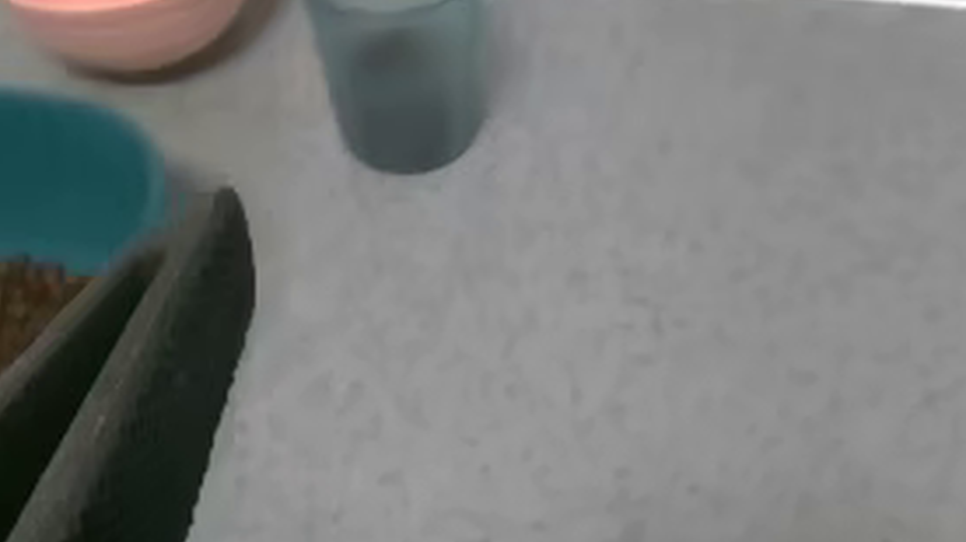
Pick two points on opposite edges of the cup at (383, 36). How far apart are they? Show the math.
Real size ≈ 7.3 cm
Endpoints: (317, 38), (478, 34)
Size in pixels = sqrt((478 - 317)^2 + (38 - 34)^2) = 161 px
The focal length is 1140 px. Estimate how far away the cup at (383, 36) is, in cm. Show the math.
Depth = focal length * real size / size in pixels = 1140 * 7.3 / 161 = 51.7 cm
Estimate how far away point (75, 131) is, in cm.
49.6
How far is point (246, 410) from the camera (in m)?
0.49
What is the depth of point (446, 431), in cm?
49.0
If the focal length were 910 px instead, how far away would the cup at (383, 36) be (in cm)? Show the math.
Depth = focal length * real size / size in pixels = 910 * 7.3 / 161 = 41.3 cm
